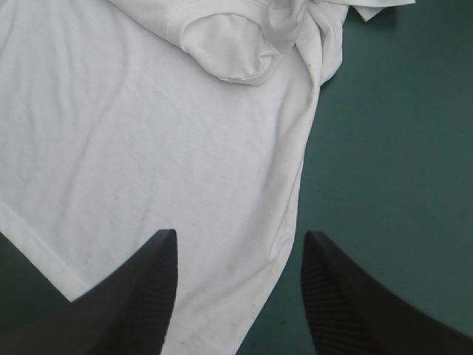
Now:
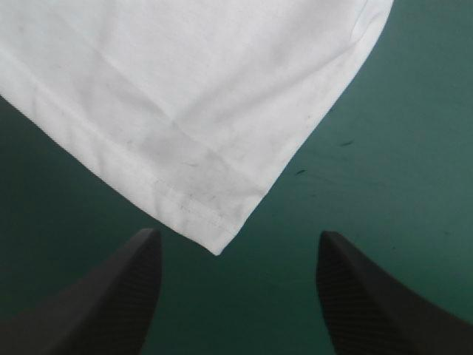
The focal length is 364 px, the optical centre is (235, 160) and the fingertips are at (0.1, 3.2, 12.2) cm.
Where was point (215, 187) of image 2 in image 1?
out of view
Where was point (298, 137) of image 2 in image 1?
[248, 320]
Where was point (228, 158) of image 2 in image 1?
[204, 337]
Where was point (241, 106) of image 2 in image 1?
[210, 301]
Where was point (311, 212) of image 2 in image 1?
out of view
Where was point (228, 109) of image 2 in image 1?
[202, 303]
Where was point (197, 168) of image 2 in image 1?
[184, 345]
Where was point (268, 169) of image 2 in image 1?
[230, 344]
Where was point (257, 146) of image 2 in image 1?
[222, 327]
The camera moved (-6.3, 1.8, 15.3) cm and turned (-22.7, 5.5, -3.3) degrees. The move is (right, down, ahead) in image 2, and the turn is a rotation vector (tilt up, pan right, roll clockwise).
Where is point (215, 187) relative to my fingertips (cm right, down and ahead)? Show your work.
Same point in image 1: out of view, so can't triangulate
Depth: about 21.2 cm
Right of the camera = (x - centre x) * depth / focal length = (215 - 235) * 21.2 / 364 = -1.2 cm
Down from the camera = (y - centre y) * depth / focal length = (187 - 160) * 21.2 / 364 = 1.6 cm
Offset = (right, down, depth) - fingertips = (-1.2, 1.6, 21.2) - (0.1, 3.2, 12.2) = (-1.3, -1.6, 9.0) cm
If I closed now, would that point be between the fingertips? no
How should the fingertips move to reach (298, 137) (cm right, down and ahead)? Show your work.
Same point in image 1: (248, 320)
Lens distortion: small
Corrected for the turn = (248, 320) rotated by (22.7, -5.5, 3.3) degrees = (208, 166)
Parallax in x = 208 - 298 = -90 px
Pixels from centre = 208 - 235 = -27 px
Depth = (focal length * move right - pixels from centre * move ahead) / parallax = (364 * (-6.3) - (-27) * 15.3) / (-90) = (-2293.2 - (-413.1)) / (-90) = -1880.1 / (-90) = 20.9 cm
Right of the camera = (x - centre x) * depth / focal length = (298 - 235) * 20.9 / 364 = 3.6 cm
Down from the camera = (y - centre y) * depth / focal length = (137 - 160) * 20.9 / 364 = -1.3 cm
Offset = (right, down, depth) - fingertips = (3.6, -1.3, 20.9) - (0.1, 3.2, 12.2) = (3.5, -4.5, 8.7) cm
If I closed now, would that point be between the fingertips? no
